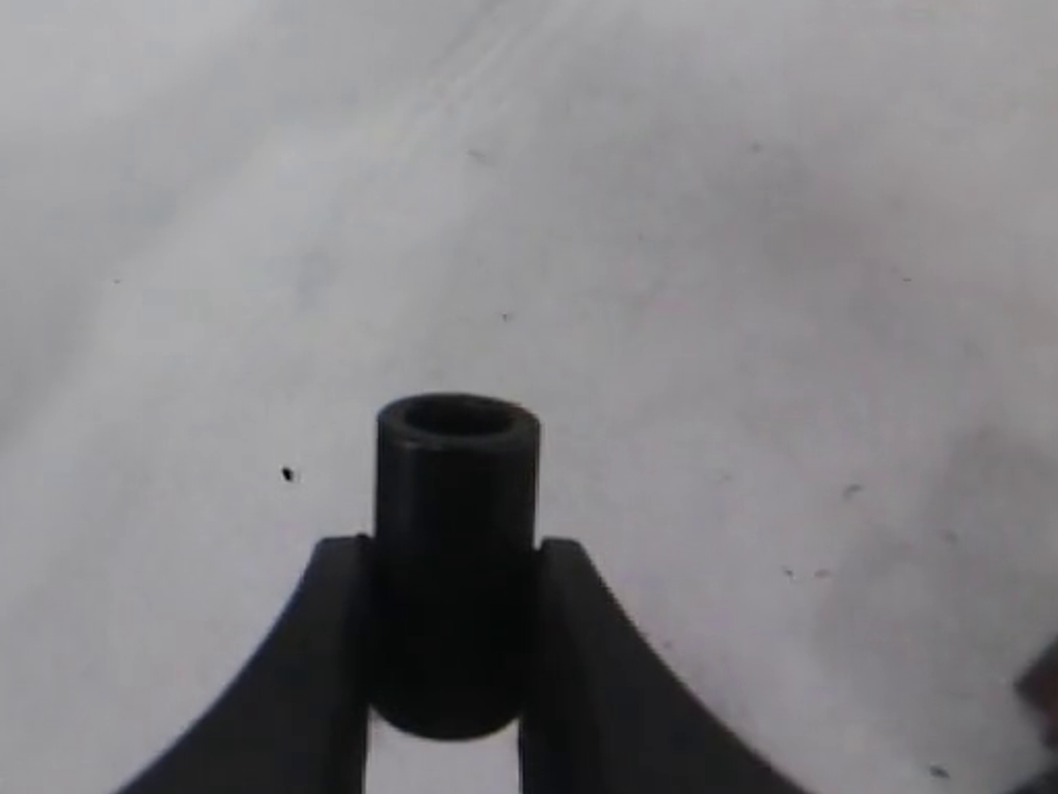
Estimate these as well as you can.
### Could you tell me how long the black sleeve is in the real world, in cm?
4

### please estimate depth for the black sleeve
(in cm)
11

